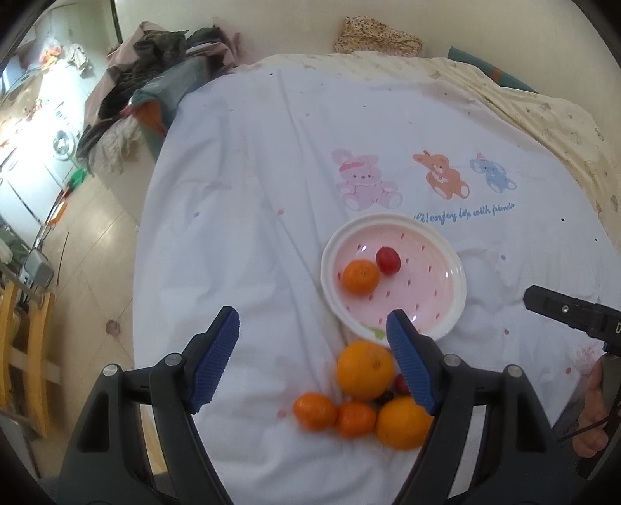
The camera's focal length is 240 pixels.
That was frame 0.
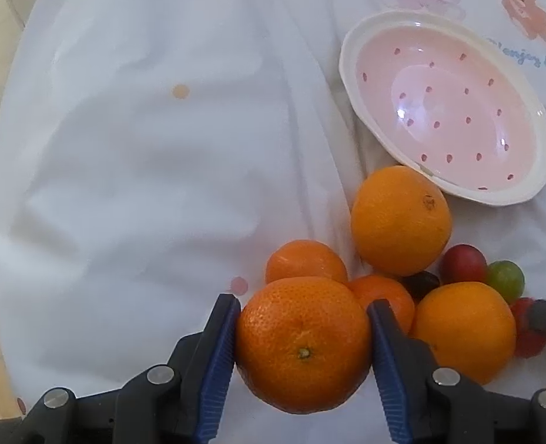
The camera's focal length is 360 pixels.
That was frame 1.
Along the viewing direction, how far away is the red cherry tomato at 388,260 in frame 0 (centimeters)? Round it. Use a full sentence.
The camera is separated from the red cherry tomato at 388,260 in frame 0 by 30cm.
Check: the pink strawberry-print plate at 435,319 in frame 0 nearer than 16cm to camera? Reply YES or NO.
NO
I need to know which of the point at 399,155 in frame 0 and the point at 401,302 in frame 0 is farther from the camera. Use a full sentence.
Given the point at 399,155 in frame 0 and the point at 401,302 in frame 0, the farther one from the lens is the point at 399,155 in frame 0.
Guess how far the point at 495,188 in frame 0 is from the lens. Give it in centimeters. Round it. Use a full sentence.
The z-distance from the camera to the point at 495,188 in frame 0 is 39cm.
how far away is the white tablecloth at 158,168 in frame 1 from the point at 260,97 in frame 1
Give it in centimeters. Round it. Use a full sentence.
Going straight from the point at 260,97 in frame 1 to the white tablecloth at 158,168 in frame 1 covers 8cm.
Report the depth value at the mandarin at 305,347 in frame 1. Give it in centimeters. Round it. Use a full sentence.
The depth of the mandarin at 305,347 in frame 1 is 10cm.
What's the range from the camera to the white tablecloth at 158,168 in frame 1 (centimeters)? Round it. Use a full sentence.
The range from the camera to the white tablecloth at 158,168 in frame 1 is 20cm.
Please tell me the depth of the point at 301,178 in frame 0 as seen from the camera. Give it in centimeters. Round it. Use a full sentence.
In camera coordinates, the point at 301,178 in frame 0 has a depth of 40cm.
